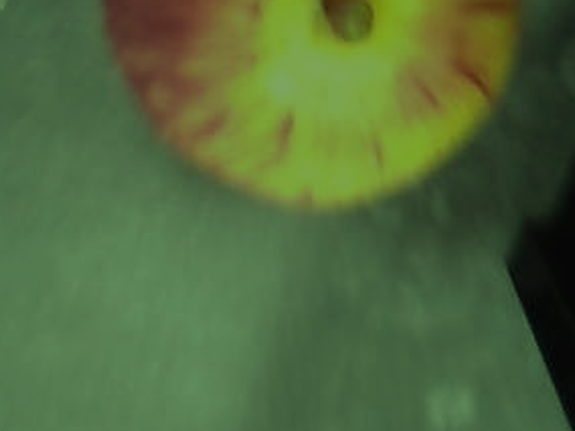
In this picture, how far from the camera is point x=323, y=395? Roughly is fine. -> 247 millimeters
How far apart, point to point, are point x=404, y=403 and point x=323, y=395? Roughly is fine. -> 22 millimeters
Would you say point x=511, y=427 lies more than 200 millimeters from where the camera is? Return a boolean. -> True
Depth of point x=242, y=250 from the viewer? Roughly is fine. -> 227 millimeters
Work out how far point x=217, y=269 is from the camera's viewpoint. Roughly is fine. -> 230 millimeters
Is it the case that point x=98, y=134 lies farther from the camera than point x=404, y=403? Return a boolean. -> False
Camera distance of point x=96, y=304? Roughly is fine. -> 235 millimeters
